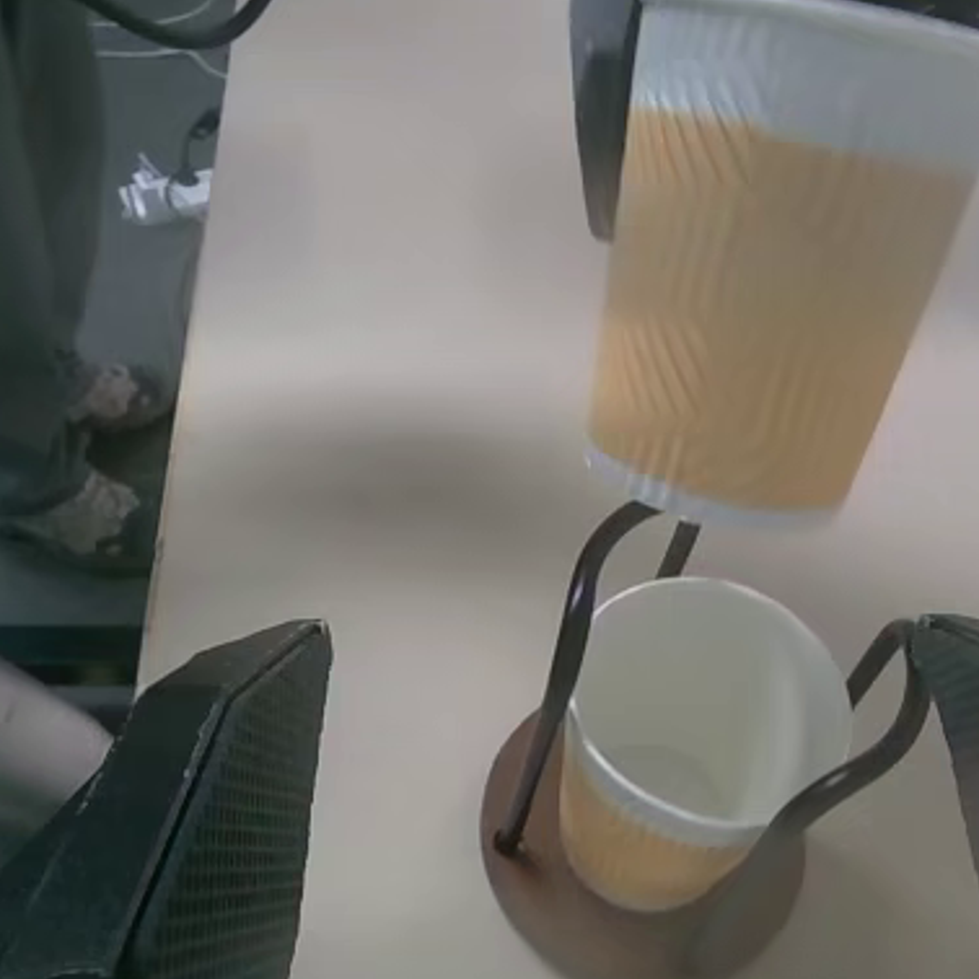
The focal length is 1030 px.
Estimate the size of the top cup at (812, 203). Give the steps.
Actual size ~ 8.6 cm
Edges: (776, 518), (836, 4)
Size in pixels = sqrt((836 - 776)**2 + (518 - 4)**2) = 517 px
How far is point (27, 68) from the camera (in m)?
0.846
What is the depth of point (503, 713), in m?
0.350
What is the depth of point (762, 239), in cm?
16.3
